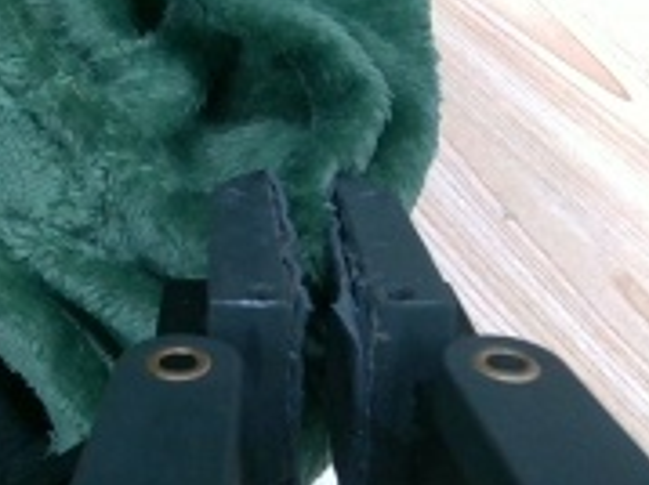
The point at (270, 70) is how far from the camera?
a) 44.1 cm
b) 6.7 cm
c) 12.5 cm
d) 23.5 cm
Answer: c) 12.5 cm
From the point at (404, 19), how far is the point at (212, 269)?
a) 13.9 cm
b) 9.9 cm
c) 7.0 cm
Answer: c) 7.0 cm
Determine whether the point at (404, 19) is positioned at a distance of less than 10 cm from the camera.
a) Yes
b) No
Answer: b) No
